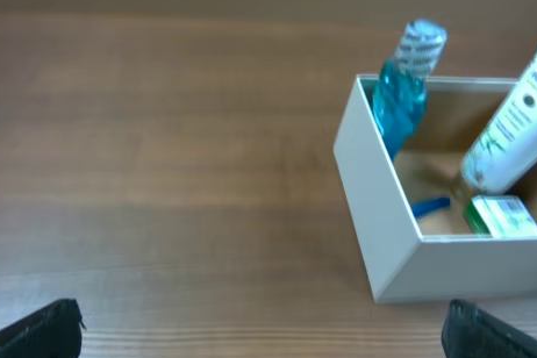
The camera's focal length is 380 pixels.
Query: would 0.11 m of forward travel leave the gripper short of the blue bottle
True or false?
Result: True
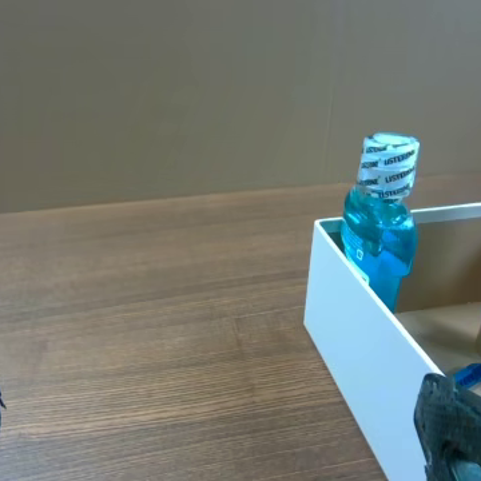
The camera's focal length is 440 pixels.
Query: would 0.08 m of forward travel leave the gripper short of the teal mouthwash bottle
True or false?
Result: True
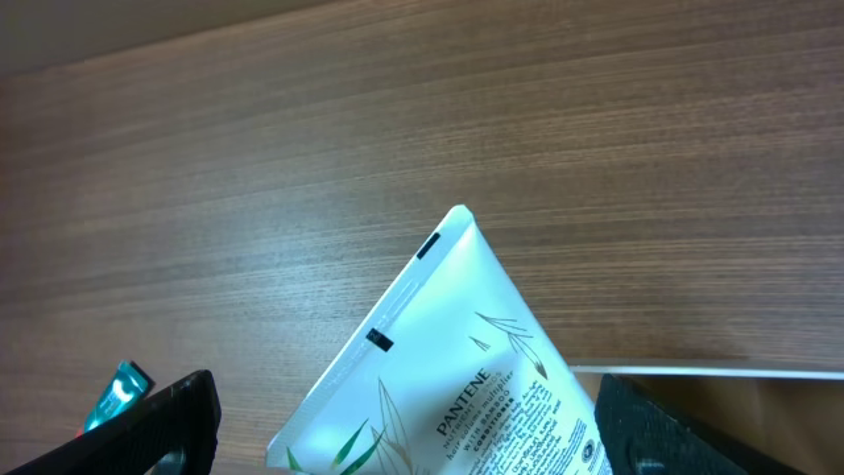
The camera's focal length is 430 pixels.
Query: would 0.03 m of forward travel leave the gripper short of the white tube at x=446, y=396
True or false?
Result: False
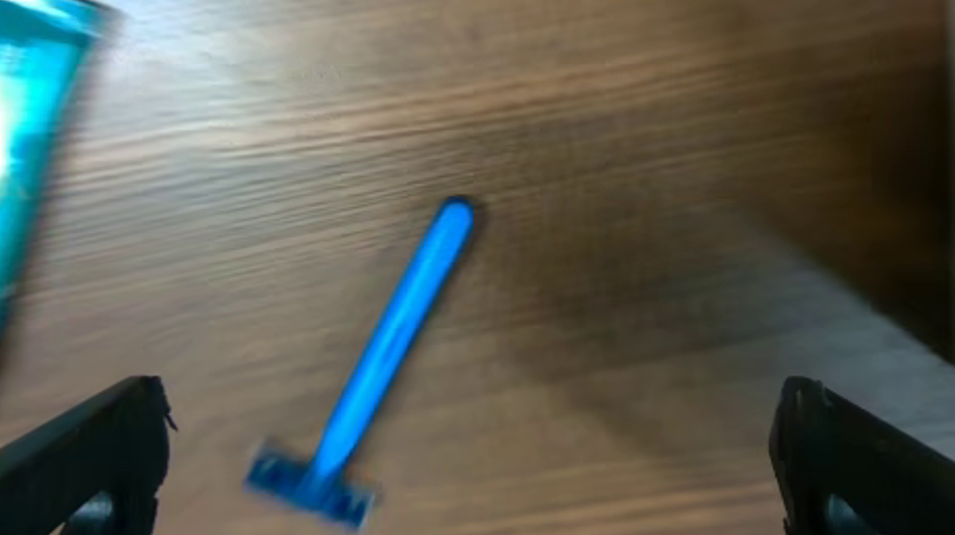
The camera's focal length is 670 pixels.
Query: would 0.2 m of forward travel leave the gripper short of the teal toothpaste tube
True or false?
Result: False
